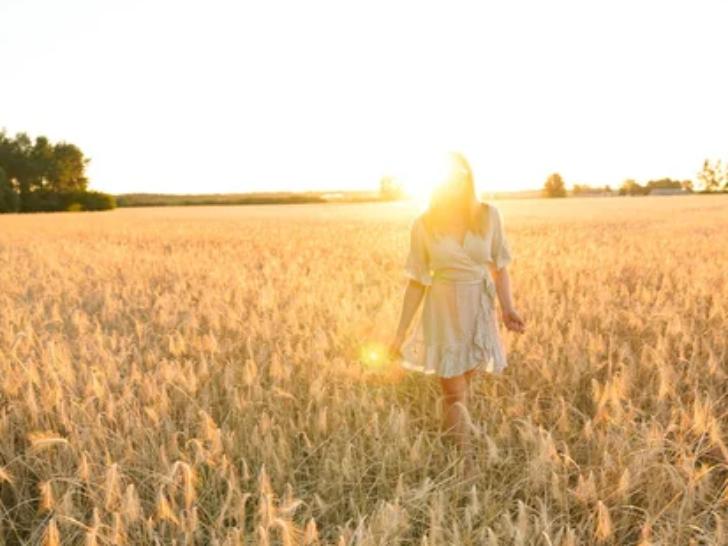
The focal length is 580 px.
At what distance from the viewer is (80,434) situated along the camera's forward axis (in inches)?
120

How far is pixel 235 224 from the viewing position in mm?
26415

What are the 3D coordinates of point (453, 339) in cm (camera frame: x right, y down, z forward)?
(49, 36, 313)

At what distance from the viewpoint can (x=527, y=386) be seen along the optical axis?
12.3ft

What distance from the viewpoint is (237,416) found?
3.23 meters

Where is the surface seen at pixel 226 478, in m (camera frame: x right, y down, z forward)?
(-0.60, 0.90, 2.62)

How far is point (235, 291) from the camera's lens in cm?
686

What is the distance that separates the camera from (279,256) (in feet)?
38.7

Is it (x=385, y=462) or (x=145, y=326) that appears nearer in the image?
(x=385, y=462)

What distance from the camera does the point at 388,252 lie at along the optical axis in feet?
40.3

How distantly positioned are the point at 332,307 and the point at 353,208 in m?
43.8

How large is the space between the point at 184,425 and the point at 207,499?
29.4 inches

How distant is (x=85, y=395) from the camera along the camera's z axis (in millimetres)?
3500

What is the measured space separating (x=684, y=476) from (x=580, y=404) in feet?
3.73

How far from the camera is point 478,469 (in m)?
2.69

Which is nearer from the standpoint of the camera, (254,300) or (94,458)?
(94,458)

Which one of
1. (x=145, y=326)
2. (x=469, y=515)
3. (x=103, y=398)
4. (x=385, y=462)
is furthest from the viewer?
(x=145, y=326)

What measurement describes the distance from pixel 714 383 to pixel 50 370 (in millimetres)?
4155

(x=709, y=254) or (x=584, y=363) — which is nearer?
(x=584, y=363)

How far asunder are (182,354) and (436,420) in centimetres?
220

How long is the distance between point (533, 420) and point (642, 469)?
3.67 feet

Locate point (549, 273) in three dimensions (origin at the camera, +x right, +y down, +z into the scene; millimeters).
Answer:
(2575, 13, 7904)

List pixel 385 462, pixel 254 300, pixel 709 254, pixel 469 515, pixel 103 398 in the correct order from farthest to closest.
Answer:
pixel 709 254
pixel 254 300
pixel 103 398
pixel 385 462
pixel 469 515
